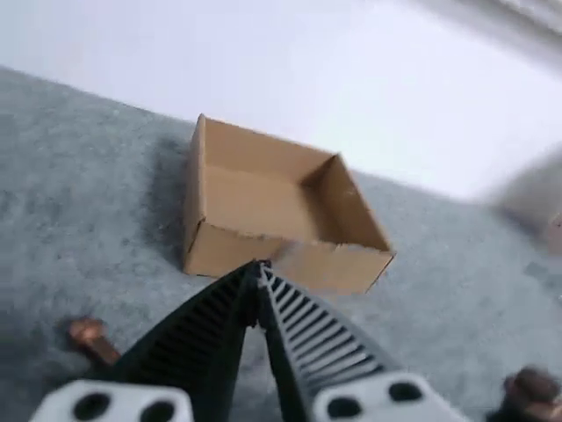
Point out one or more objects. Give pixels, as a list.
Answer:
- cardboard box [263,255]

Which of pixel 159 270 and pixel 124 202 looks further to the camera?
pixel 124 202

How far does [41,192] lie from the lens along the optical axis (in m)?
0.283

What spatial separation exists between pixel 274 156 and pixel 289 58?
0.111m

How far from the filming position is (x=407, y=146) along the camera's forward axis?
1.659ft

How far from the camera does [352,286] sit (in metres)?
0.311

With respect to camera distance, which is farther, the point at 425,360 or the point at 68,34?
the point at 68,34

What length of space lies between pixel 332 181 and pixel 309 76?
12.2cm

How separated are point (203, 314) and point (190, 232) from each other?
0.586 feet

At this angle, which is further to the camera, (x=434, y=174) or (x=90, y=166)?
(x=434, y=174)

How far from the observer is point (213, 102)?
439mm

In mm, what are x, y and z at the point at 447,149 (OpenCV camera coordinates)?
(216, -79, 516)

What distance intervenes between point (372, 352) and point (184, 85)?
392 millimetres

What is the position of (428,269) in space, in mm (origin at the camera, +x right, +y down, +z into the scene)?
(148, 59, 400)

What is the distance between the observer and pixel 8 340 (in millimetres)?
197

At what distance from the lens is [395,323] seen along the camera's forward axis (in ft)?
1.034

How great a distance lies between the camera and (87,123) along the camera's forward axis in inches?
14.60

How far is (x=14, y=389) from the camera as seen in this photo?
7.14 inches
